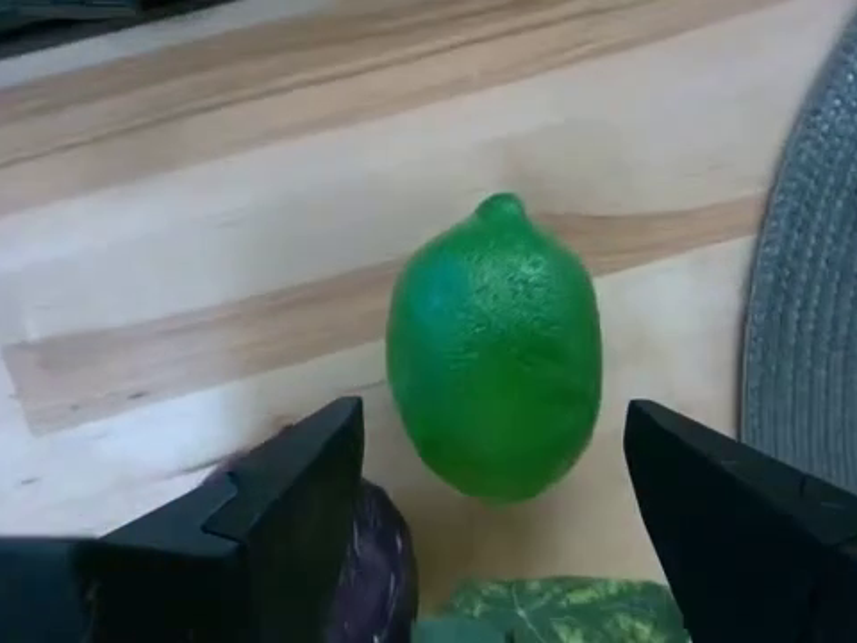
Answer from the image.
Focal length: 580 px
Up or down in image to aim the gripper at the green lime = up
